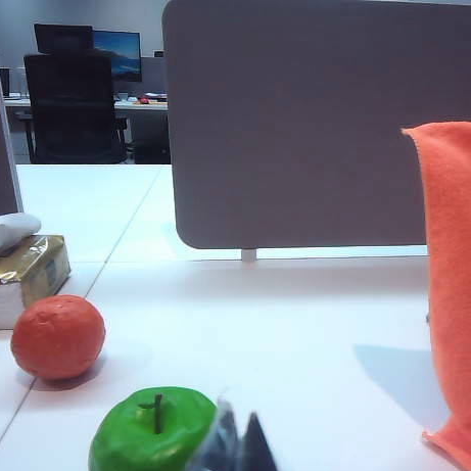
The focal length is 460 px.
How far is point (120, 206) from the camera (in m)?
0.94
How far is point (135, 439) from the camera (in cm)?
25.6
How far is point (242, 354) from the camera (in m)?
0.45
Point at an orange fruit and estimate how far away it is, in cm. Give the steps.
Position in the image: (57, 337)
Opposite edges: (58, 295), (58, 378)
Size in the image = 378 - 295 = 83 px
Actual size ≈ 6.8 cm
Depth = focal length × actual size / size in the image = 460 × 6.8 / 83 = 37.7 cm
